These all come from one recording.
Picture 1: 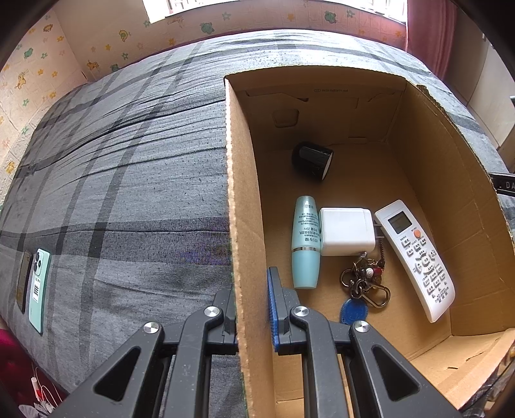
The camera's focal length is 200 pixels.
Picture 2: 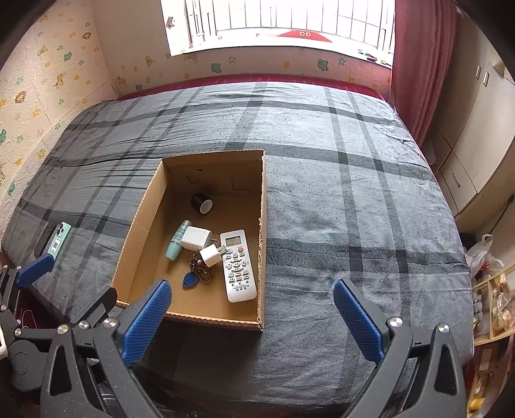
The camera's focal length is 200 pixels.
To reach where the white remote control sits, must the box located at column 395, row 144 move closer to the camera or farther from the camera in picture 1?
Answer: closer
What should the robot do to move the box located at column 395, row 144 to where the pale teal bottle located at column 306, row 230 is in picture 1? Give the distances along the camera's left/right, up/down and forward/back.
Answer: left: 6.0 in, down: 4.5 in, back: 1.6 in
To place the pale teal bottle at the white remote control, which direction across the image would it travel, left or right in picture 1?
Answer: right
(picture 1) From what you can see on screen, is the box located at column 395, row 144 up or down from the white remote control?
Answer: up
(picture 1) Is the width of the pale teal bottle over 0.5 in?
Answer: yes
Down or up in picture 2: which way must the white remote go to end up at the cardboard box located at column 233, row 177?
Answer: up
